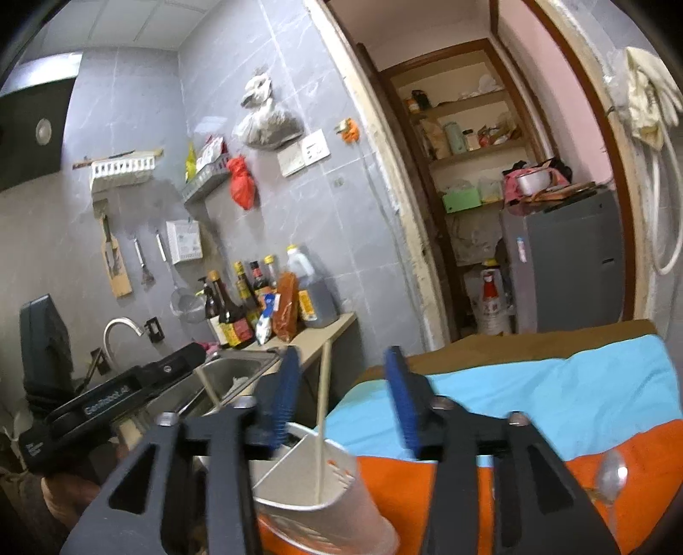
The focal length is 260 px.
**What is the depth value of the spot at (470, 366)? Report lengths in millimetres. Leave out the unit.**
322

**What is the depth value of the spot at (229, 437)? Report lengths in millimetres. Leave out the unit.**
63

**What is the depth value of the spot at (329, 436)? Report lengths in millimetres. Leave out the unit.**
303

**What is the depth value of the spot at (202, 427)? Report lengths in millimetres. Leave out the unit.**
69

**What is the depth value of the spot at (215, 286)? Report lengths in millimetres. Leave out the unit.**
787

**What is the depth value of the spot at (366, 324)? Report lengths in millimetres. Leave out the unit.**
801

